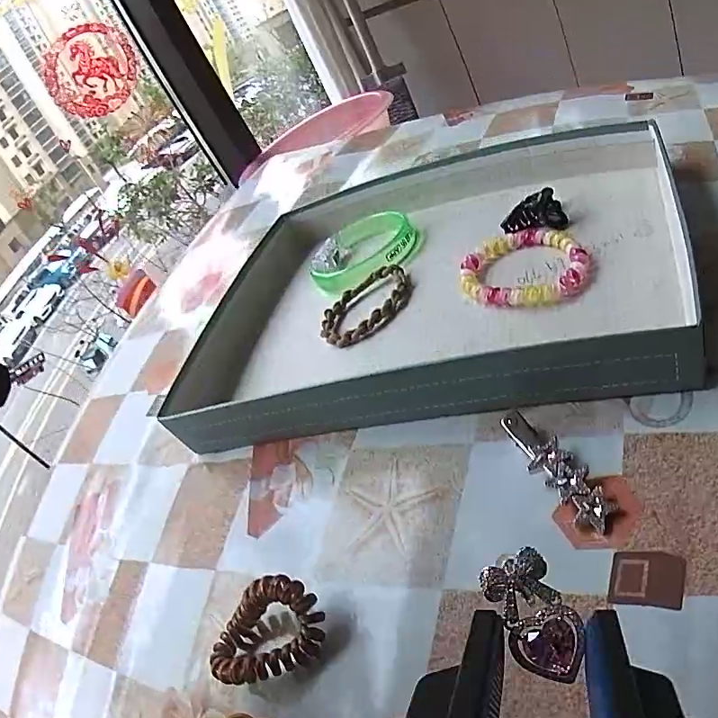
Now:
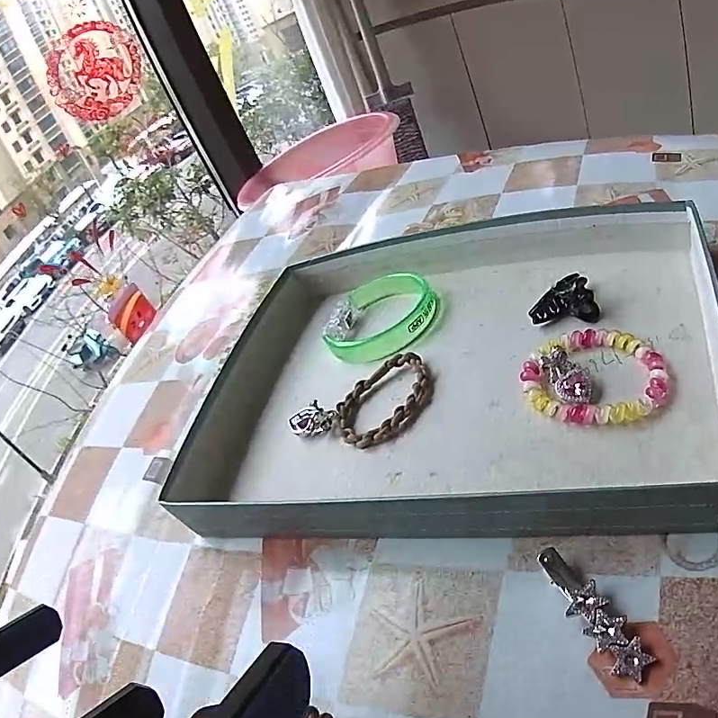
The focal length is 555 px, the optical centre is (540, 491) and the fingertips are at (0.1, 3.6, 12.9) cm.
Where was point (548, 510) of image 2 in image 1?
[510, 373]
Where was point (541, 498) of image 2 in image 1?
[501, 357]
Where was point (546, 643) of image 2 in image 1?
[511, 504]
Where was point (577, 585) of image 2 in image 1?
[539, 442]
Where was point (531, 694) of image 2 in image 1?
[496, 551]
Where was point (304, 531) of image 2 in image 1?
[291, 430]
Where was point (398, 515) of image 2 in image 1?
[374, 394]
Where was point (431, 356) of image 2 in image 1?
[411, 270]
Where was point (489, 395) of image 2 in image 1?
[461, 295]
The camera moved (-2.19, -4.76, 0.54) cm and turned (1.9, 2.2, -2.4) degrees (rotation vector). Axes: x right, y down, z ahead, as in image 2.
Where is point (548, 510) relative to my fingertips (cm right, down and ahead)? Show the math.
Match in image 1: (510, 373)
Lens distortion: small
Without the rotation = (510, 373) rotated by (-1.9, -2.2, 2.4) degrees = (493, 390)
Shift in y = 390 - 510 = -120 px
Pixels from centre = 390 - 491 = -101 px
Depth = (focal length * move down - pixels from centre * move ahead) / shift = (555 * (-4.76) - (-101) * 0.54) / (-120) = (-2641.8 - (-54.54)) / (-120) = -2587.26 / (-120) = 21.6 cm
Right of the camera = (x - centre x) * depth / focal length = (548 - 540) * 21.6 / 555 = 0.3 cm
Down from the camera = (y - centre y) * depth / focal length = (510 - 491) * 21.6 / 555 = 0.7 cm
Offset = (right, down, depth) - fingertips = (0.3, 0.7, 21.6) - (0.1, 3.6, 12.9) = (0.2, -2.9, 8.7) cm
Would the fingertips close on that exact spot? no
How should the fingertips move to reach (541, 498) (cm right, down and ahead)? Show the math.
Match in image 1: (501, 357)
Lens distortion: small
Without the rotation = (501, 357) rotated by (-1.9, -2.2, 2.4) degrees = (485, 374)
Shift in y = 374 - 498 = -124 px
Pixels from centre = 374 - 491 = -117 px
Depth = (focal length * move down - pixels from centre * move ahead) / shift = (555 * (-4.76) - (-117) * 0.54) / (-124) = (-2641.8 - (-63.18)) / (-124) = -2578.62 / (-124) = 20.8 cm
Right of the camera = (x - centre x) * depth / focal length = (541 - 540) * 20.8 / 555 = 0.0 cm
Down from the camera = (y - centre y) * depth / focal length = (498 - 491) * 20.8 / 555 = 0.3 cm
Offset = (right, down, depth) - fingertips = (0.0, 0.3, 20.8) - (0.1, 3.6, 12.9) = (-0.1, -3.3, 7.9) cm
Would the fingertips close on that exact spot? no
